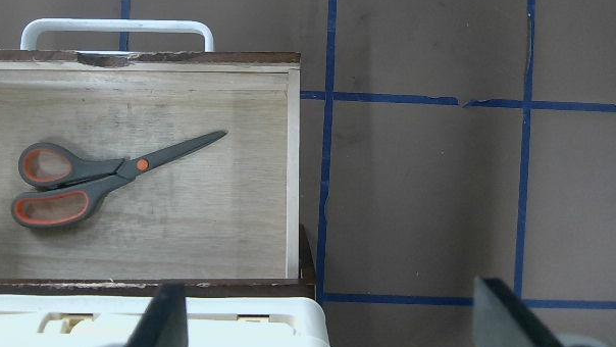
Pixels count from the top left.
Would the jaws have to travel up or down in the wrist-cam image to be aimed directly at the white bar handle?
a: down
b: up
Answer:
b
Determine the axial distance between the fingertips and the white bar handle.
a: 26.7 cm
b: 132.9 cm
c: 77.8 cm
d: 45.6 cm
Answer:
a
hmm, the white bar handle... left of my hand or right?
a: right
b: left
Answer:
b
